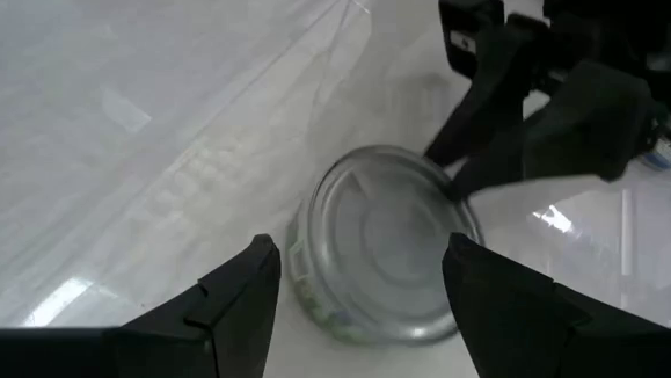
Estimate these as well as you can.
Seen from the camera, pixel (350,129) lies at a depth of 21.3 centimetres.
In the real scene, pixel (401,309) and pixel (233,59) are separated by 15.1 centimetres, point to point.
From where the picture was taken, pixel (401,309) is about 14.2 centimetres away.
